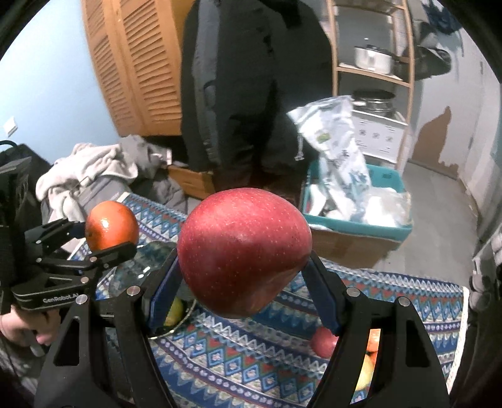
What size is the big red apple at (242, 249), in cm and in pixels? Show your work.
Physical span ≈ 6.2 cm
Endpoints: (196, 206), (283, 288)
Span in pixels = √((283 − 196)² + (288 − 206)²) = 120 px
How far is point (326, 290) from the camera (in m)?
0.076
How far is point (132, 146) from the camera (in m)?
0.804
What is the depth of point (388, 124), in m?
0.473
